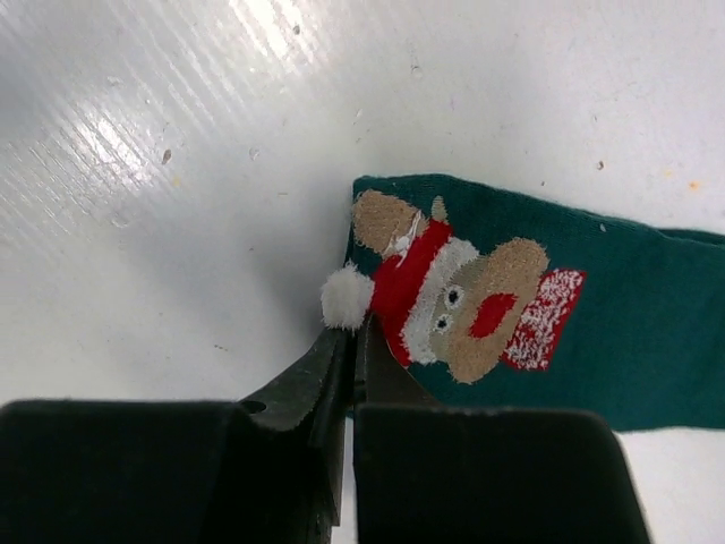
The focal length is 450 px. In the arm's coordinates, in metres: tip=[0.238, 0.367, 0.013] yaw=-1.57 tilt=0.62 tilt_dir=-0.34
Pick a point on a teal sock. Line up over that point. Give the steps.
Teal sock: pixel (634, 324)
Going straight down, the gripper lands at: (354, 321)
Gap right in the image ~ 0.110 m
Gap up in the image ~ -0.010 m
Image right, in the arm's axes = (cos(yaw), sin(yaw)) = (cos(-1.57), sin(-1.57)) = (0.001, -1.000)
Image up, in the arm's axes = (-sin(yaw), cos(yaw)) = (1.000, 0.001)
Move = gap right * image right + gap up * image up = 0.110 * (0.001, -1.000) + (-0.010) * (1.000, 0.001) = (-0.010, -0.110) m
New position = tip + move = (0.238, 0.367) + (-0.010, -0.110) = (0.228, 0.257) m
Length of the move = sqrt((-0.010)**2 + (-0.110)**2) = 0.110 m
Lined up already (within 0.02 m)? 0.110 >= 0.02, so no
